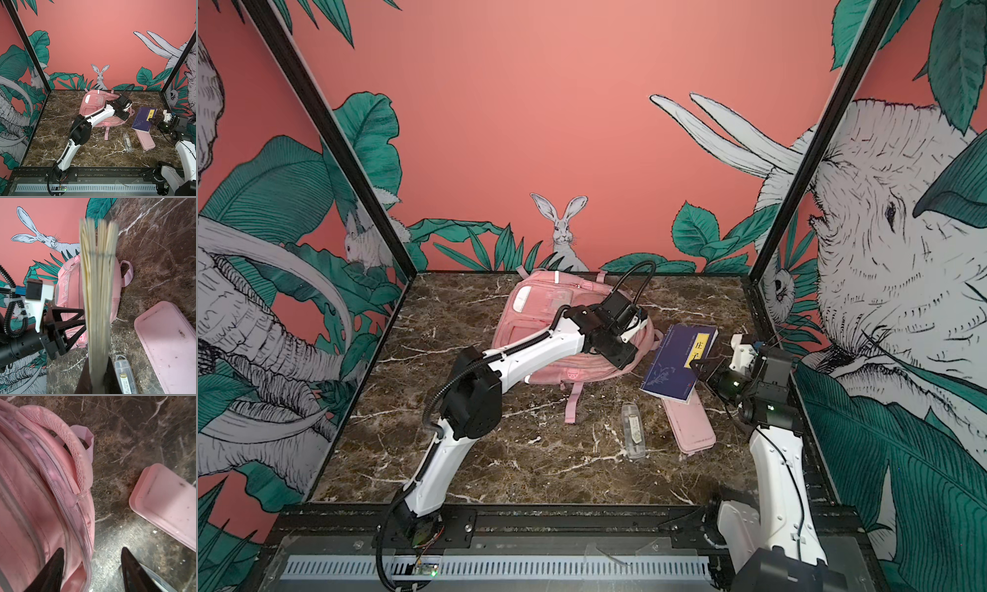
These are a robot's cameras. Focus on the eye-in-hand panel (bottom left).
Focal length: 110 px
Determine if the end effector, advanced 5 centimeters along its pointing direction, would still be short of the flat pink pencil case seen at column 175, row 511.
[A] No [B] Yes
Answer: [B] Yes
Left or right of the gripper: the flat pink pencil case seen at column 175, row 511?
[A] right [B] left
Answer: [A] right
